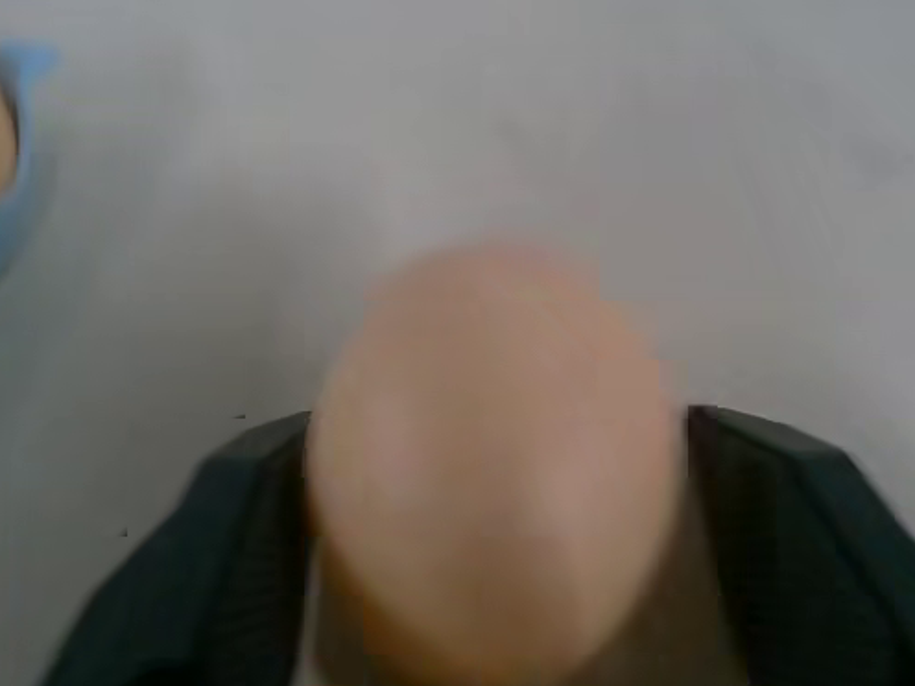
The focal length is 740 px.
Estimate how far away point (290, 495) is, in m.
0.078
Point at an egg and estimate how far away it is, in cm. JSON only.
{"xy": [495, 461], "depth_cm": 7.2}
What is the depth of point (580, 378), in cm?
7.8
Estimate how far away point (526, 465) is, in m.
0.072
